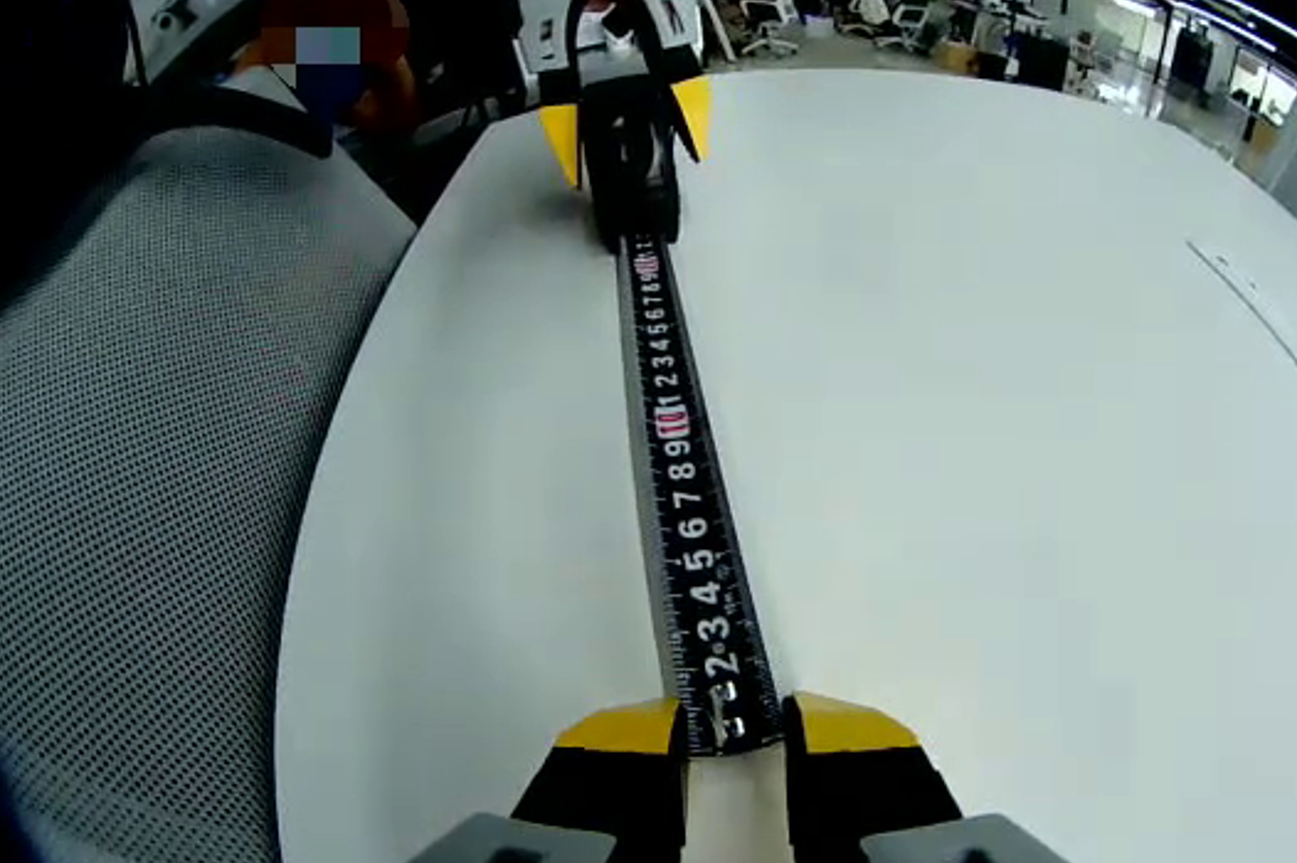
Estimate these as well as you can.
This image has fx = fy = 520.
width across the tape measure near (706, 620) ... 2.6 centimeters.
